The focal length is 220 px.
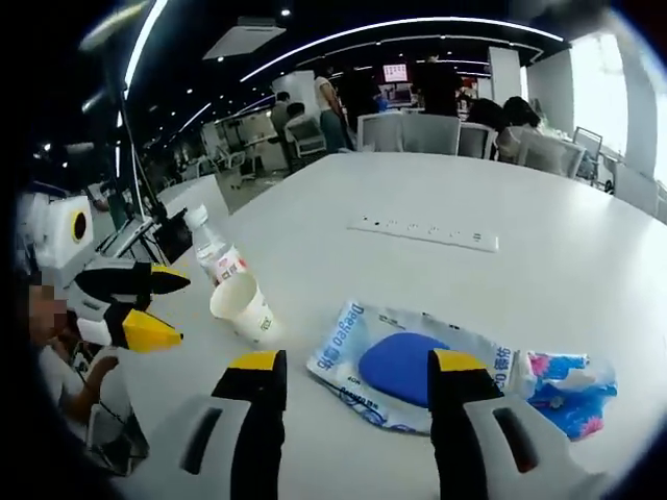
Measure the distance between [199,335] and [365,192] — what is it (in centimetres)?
52.9

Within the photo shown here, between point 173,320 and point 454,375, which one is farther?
point 173,320

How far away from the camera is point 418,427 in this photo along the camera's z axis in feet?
0.504

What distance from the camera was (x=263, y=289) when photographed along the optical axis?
1.174 feet

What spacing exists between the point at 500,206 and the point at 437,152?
0.629m

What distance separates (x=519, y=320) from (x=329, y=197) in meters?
0.542

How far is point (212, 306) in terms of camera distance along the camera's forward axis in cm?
23.4

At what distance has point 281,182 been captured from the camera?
830 mm

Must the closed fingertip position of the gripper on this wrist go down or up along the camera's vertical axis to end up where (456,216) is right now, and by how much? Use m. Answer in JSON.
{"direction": "up", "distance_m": 0.139}

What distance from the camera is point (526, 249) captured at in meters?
0.316

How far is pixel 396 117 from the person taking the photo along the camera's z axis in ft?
3.387

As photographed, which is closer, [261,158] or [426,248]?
[426,248]

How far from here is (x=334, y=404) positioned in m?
0.195

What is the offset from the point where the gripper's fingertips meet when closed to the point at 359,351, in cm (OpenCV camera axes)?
(-0.2, 5.4, 10.4)

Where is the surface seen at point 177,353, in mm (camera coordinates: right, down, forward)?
(-296, 168, 260)

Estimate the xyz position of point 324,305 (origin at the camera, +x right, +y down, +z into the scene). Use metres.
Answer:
(-0.038, 0.073, 0.309)

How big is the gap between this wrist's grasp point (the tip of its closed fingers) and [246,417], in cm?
9.0

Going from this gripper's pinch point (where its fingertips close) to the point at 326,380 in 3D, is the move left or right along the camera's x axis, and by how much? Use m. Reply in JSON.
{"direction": "left", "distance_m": 0.038}

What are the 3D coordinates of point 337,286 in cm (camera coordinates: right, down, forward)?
(-2.1, 4.9, 33.4)

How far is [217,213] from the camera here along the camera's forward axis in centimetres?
171.3

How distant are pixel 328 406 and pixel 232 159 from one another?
15.357ft

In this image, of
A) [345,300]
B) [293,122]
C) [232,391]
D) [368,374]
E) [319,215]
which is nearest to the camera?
[232,391]

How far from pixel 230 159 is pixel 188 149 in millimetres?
1237

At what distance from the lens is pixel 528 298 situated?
0.792 ft

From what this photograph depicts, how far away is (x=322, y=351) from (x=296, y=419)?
0.289 feet

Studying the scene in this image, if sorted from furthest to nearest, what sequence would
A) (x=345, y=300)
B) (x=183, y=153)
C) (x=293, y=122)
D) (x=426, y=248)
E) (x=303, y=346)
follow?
(x=183, y=153), (x=293, y=122), (x=426, y=248), (x=345, y=300), (x=303, y=346)
